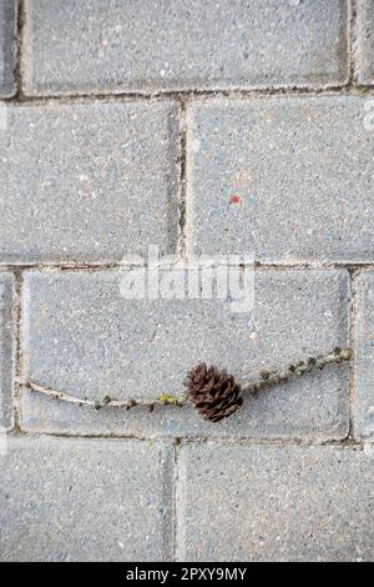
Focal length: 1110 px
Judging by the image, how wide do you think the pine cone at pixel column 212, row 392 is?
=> approximately 2.8 cm
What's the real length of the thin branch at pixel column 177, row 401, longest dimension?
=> approximately 20.0 cm
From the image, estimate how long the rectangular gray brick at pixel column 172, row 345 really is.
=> approximately 19.7 cm
